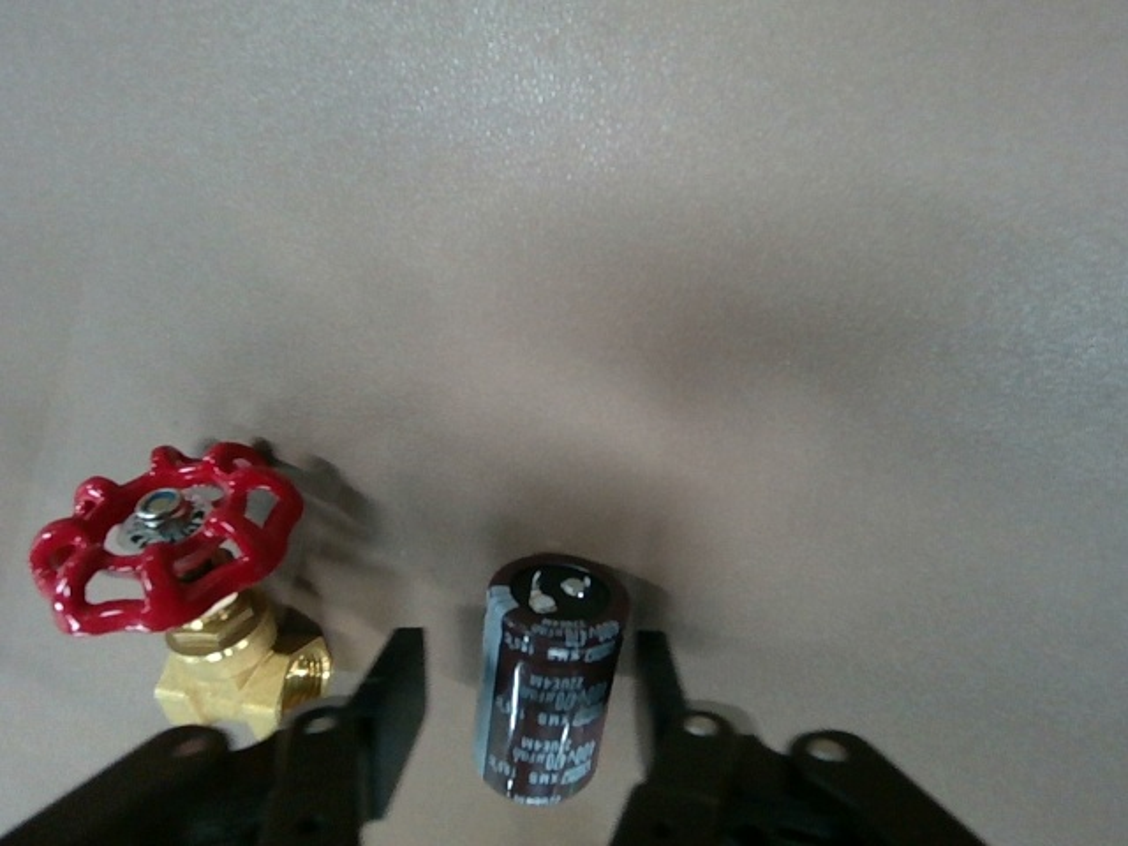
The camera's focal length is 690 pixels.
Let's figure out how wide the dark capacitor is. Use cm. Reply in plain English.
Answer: In reality, the dark capacitor is 2.7 cm wide.
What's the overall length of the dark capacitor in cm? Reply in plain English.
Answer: At its longest, the dark capacitor measures roughly 5.4 cm.
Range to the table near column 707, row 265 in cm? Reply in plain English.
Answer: The image puts the table at a depth of 13.1 cm.
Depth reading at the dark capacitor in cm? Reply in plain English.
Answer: By my estimate, the dark capacitor is 13.6 cm from the camera.
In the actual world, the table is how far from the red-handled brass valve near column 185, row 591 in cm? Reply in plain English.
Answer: The red-handled brass valve lies at a distance from the table of about 11.8 cm.
